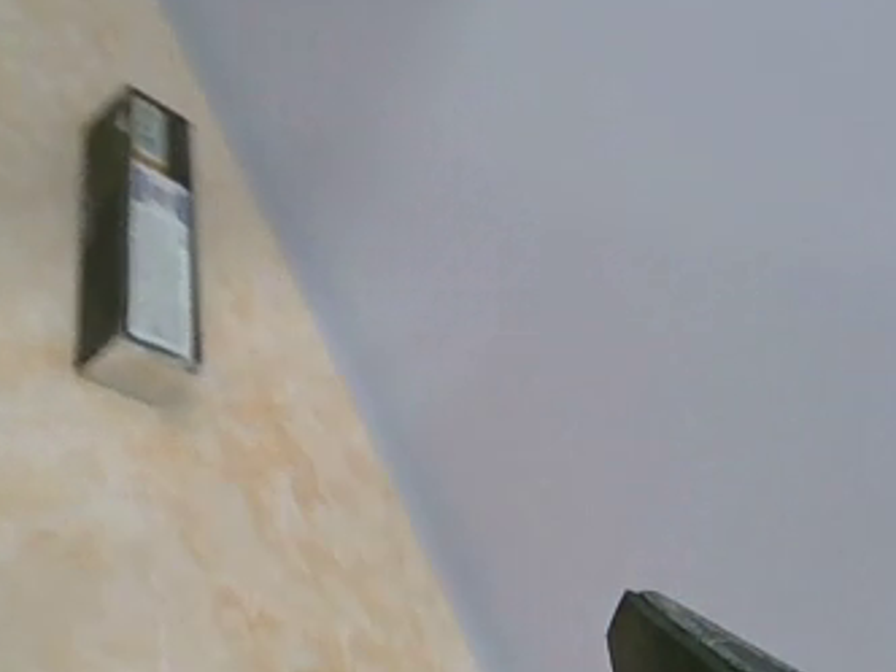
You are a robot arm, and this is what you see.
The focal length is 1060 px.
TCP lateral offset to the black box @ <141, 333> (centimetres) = left by 8.6
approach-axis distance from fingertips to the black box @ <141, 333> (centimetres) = 31.0
